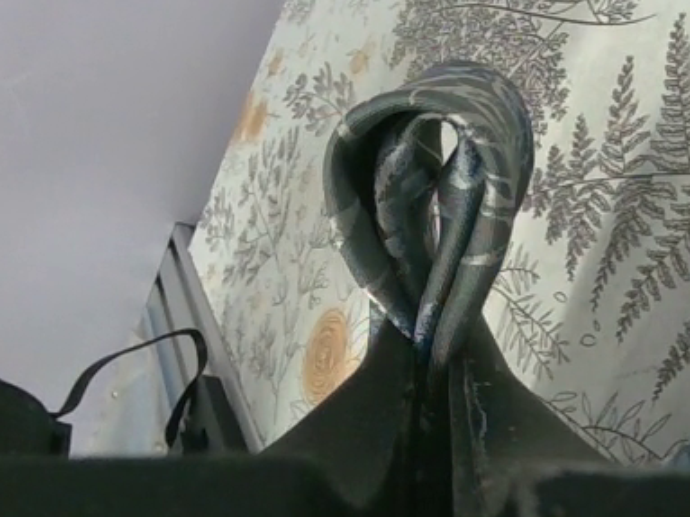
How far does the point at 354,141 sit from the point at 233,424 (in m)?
0.287

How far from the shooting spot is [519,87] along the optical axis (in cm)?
24.2

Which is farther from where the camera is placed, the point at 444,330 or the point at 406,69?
the point at 406,69

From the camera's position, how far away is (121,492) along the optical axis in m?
0.035

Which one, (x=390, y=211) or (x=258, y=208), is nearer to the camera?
(x=390, y=211)

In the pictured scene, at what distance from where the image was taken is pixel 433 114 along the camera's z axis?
11.3 centimetres

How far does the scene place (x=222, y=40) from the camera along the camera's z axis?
1.822 feet

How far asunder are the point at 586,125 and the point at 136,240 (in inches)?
17.72

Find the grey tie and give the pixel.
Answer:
[393, 197]

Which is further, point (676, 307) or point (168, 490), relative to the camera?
point (676, 307)

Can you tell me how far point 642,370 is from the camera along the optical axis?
0.169m

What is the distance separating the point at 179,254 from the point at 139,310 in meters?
0.077

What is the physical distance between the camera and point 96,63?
1.773 feet

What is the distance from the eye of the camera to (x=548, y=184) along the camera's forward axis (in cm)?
21.7

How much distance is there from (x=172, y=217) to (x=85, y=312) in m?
0.097

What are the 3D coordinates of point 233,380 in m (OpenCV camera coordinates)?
(-0.054, 0.061, 0.403)

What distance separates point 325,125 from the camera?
0.386 metres

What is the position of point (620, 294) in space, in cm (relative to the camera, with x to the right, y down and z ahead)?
(6.6, 0.9, 18.1)
